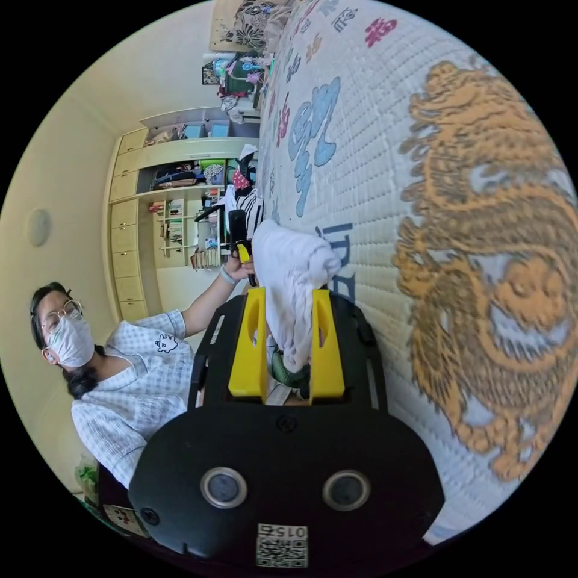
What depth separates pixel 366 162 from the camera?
7.8 cm

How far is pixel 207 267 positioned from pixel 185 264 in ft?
2.080

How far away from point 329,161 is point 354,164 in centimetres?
4.1

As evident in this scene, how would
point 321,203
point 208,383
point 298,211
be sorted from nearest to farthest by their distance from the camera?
point 208,383, point 321,203, point 298,211

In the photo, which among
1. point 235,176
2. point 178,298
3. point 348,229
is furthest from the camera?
point 178,298

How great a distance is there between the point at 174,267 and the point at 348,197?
11.007 ft

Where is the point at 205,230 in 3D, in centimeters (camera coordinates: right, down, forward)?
(-138.7, -105.8, 251.1)

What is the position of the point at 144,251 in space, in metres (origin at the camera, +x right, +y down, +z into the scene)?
(-2.404, -0.694, 2.159)

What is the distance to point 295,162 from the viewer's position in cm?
18.8

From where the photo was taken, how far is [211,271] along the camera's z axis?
2.818m

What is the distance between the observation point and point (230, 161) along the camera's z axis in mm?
1951

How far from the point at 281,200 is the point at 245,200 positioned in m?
0.376

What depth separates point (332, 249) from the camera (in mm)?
130

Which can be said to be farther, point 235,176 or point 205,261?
point 205,261

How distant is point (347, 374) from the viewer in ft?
0.210

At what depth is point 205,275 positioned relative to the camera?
2.836 metres

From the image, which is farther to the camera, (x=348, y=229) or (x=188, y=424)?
(x=348, y=229)

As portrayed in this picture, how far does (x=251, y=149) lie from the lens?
1052mm

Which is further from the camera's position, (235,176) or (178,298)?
(178,298)

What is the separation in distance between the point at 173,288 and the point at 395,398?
3.503 metres

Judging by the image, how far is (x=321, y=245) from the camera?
12.7 centimetres

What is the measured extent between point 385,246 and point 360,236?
0.072ft

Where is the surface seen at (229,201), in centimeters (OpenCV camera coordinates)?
(-28.7, -45.5, 73.2)
